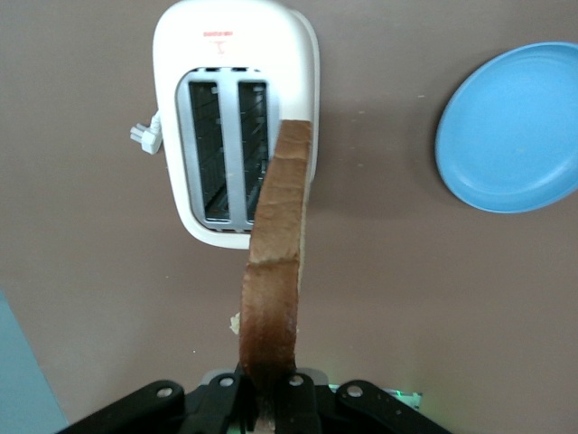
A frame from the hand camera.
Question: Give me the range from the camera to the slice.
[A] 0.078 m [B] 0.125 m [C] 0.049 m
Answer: B

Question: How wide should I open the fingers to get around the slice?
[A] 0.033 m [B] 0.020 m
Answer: B

